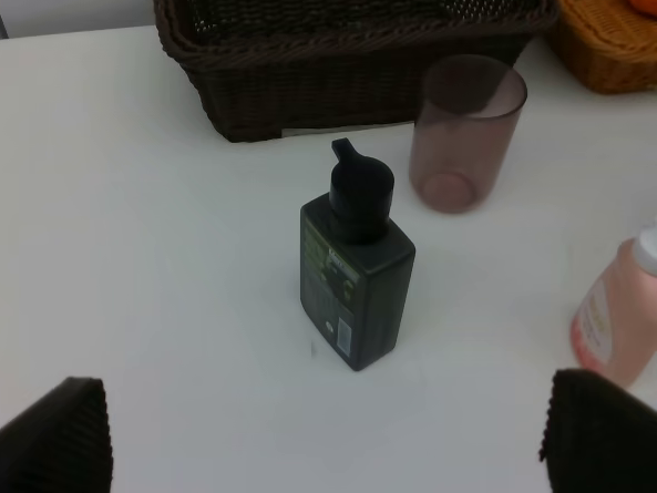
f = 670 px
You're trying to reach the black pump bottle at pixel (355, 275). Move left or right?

right

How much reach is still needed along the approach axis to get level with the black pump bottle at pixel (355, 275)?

20.2 centimeters

